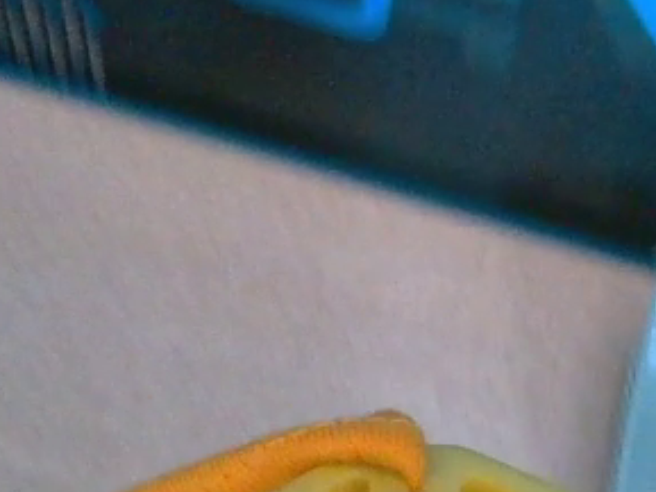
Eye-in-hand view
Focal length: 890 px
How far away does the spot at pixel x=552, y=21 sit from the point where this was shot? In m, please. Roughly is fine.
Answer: roughly 0.59 meters
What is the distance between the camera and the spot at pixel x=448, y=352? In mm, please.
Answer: roughly 657 millimeters
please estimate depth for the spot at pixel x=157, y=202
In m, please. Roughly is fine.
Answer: roughly 0.72 meters
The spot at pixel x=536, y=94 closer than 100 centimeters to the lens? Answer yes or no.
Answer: yes
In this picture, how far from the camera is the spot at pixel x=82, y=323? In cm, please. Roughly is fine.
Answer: roughly 65 centimeters
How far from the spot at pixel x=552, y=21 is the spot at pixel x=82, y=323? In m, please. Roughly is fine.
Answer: roughly 0.39 meters
